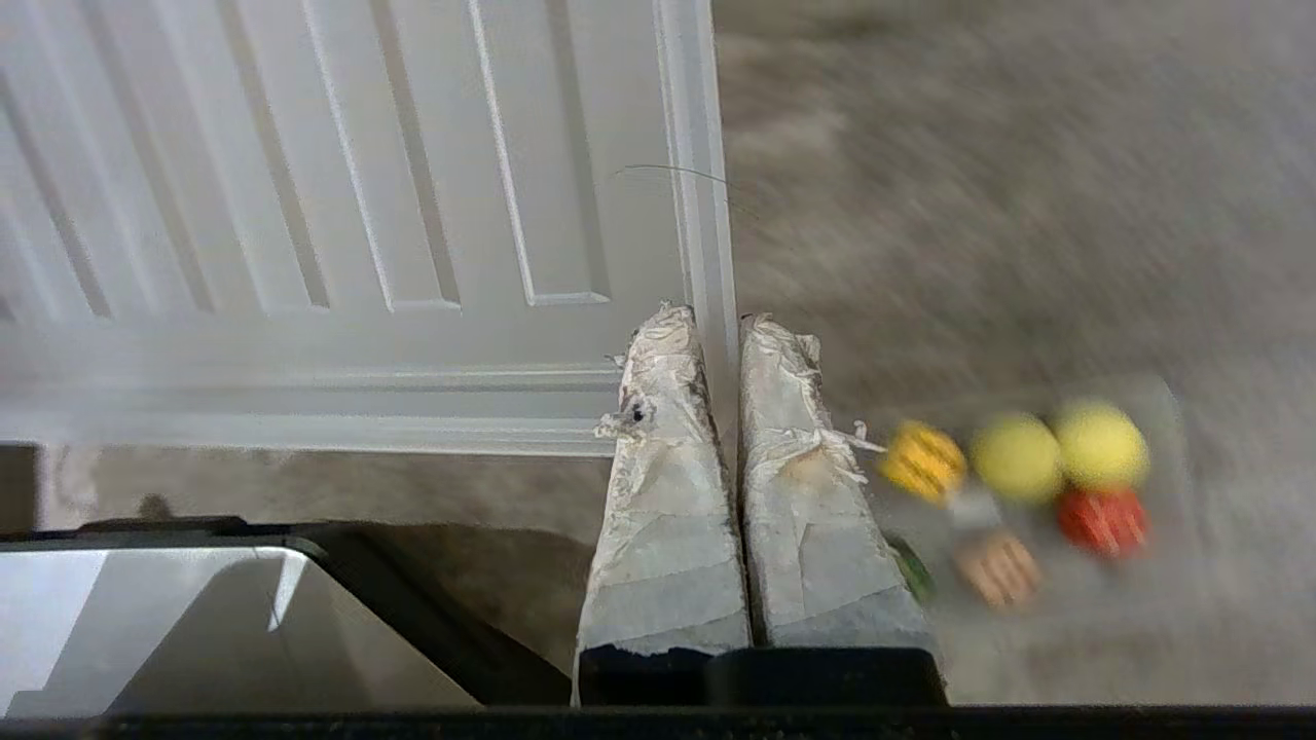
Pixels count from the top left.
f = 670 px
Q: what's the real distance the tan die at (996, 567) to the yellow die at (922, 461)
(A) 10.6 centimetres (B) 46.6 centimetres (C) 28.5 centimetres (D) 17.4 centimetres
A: A
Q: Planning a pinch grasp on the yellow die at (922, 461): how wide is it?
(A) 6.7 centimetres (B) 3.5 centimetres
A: A
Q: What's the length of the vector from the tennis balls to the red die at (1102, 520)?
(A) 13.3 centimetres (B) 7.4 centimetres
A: B
